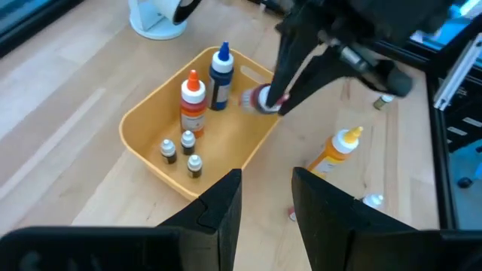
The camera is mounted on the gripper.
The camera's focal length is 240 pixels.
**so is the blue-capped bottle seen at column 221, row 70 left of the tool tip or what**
yes

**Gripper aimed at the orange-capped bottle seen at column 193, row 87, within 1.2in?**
no

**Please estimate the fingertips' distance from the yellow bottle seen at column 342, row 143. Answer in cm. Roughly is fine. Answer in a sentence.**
Measured at the fingertips, my distance to the yellow bottle seen at column 342, row 143 is 22cm.

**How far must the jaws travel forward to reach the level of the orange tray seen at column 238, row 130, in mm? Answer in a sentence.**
Projected onto the approach axis, the distance from the fingertips to the orange tray seen at column 238, row 130 comes to 265mm.

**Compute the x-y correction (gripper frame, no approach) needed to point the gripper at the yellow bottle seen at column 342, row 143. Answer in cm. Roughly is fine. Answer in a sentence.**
The sideways and vertical offset from the gripper's axis to the yellow bottle seen at column 342, row 143 is 11cm to the right and 5cm down.

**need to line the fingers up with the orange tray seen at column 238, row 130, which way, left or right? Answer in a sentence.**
Relative to my fingers, the orange tray seen at column 238, row 130 is on my left.

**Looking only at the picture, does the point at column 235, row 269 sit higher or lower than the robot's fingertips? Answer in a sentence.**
In the picture, the point at column 235, row 269 appears lower than the robot's fingertips.

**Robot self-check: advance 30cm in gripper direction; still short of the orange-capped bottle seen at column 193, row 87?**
no

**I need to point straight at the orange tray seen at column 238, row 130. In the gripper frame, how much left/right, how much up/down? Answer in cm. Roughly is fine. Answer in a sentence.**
The alignment correction needed for the orange tray seen at column 238, row 130 in the gripper frame is 2cm to the left and 6cm down.

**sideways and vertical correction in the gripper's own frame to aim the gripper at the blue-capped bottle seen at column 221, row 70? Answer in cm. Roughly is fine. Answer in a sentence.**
Aligning the claw with the blue-capped bottle seen at column 221, row 70 in the gripper's frame takes 4cm to the left and 3cm up.

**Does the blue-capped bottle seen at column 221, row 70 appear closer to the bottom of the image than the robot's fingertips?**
No.

